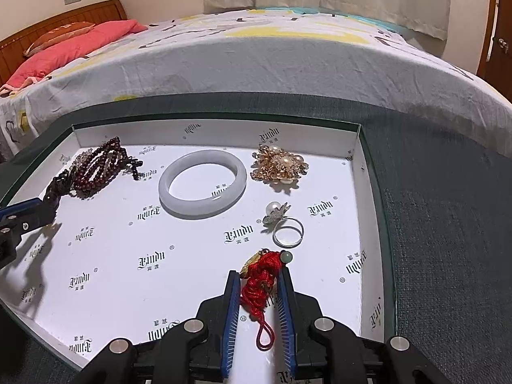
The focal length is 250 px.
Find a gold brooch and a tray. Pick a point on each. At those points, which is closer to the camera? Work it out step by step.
Gold brooch: at (277, 165), depth: about 17.9 cm
Tray: at (117, 267), depth: about 14.2 cm
Comparison: 14.2 < 17.9
Closer to the camera: tray
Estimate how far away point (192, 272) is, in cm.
14.0
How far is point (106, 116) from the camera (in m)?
0.336
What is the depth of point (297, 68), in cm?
31.7
